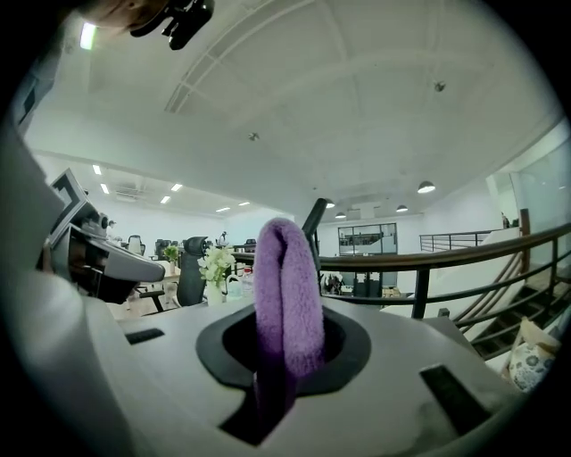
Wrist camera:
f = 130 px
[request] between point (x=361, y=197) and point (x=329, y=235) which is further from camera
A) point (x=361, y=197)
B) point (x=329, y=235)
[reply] B
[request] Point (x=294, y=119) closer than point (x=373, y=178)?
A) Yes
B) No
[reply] A
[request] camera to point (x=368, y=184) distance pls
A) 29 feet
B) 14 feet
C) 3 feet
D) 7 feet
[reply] B
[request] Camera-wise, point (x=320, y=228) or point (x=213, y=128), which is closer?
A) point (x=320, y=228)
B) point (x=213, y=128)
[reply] B
